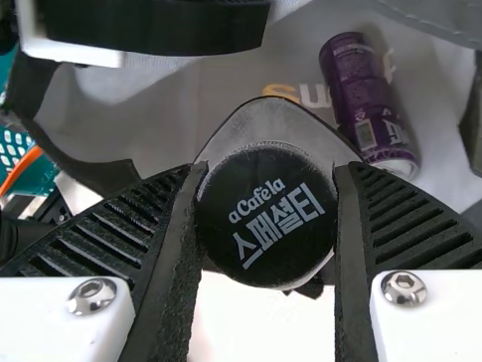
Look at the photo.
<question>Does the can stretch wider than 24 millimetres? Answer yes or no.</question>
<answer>Yes.</answer>
